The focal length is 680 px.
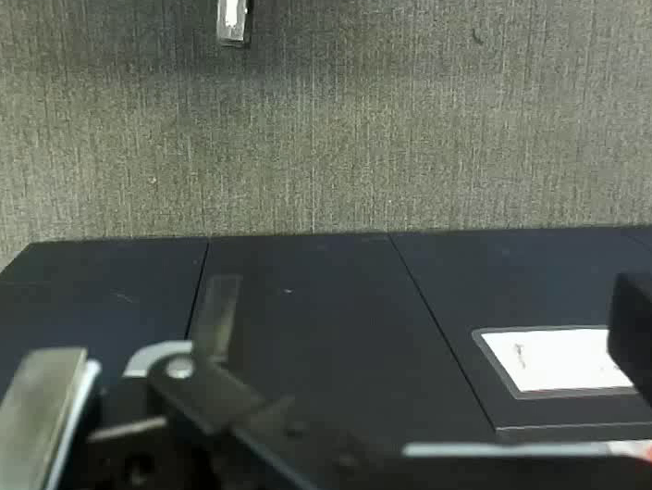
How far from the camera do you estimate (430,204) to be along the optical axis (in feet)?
4.114

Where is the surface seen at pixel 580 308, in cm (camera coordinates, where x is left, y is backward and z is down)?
(-32.3, -87.2, 8.1)

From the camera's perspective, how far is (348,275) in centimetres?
99.0

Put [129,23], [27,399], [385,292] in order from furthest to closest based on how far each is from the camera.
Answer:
[129,23], [385,292], [27,399]

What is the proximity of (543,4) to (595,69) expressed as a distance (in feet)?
0.488

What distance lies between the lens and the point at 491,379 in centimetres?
71.8

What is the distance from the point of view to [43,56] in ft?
3.821

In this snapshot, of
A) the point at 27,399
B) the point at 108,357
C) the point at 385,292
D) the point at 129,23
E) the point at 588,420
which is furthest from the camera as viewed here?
the point at 129,23

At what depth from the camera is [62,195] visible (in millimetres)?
1249

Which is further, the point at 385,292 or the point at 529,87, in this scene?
the point at 529,87

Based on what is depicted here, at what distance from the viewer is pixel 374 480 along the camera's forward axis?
0.086 meters

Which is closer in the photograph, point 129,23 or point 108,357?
point 108,357

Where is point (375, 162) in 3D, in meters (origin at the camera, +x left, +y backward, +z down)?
(-0.090, -1.229, -0.150)

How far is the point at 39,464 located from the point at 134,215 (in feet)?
4.010

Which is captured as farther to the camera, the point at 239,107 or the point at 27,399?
the point at 239,107

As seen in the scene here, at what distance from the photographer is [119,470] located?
10.8cm

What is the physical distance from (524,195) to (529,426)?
2.266 feet

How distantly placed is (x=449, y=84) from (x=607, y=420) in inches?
27.60

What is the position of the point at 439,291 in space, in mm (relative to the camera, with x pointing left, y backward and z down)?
(-156, -935, 63)

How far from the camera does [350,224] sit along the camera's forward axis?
1.267 meters

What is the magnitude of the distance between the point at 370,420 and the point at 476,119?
2.335 ft

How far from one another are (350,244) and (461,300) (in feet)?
0.872

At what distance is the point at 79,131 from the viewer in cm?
121.1
